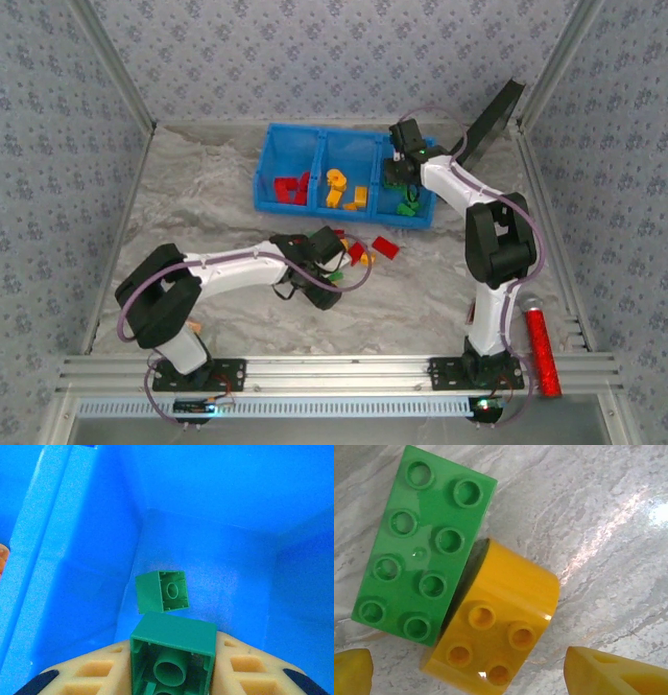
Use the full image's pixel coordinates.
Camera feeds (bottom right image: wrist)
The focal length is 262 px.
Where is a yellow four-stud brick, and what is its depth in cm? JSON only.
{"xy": [493, 635], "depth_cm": 9.3}
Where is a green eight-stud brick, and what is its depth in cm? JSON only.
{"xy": [424, 544], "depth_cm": 8.7}
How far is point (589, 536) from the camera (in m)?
0.106
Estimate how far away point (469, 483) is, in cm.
8.3
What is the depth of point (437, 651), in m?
0.095
